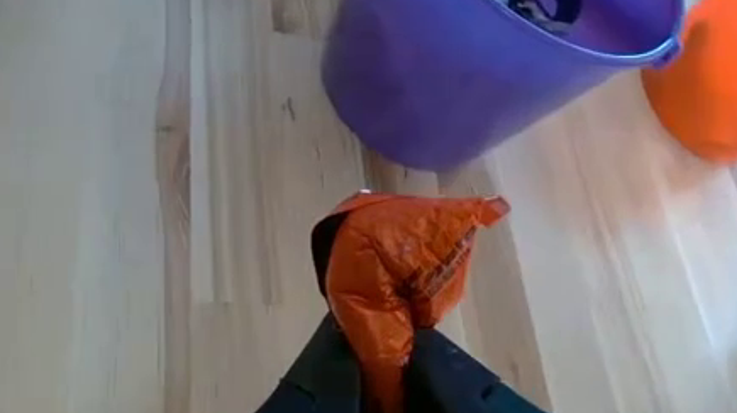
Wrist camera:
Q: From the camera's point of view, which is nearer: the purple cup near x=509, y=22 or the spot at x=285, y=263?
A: purple cup near x=509, y=22
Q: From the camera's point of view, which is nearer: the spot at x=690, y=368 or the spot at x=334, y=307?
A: spot at x=334, y=307
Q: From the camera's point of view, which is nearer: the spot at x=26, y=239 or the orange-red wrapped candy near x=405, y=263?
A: orange-red wrapped candy near x=405, y=263
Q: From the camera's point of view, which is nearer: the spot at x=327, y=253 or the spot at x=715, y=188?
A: spot at x=327, y=253
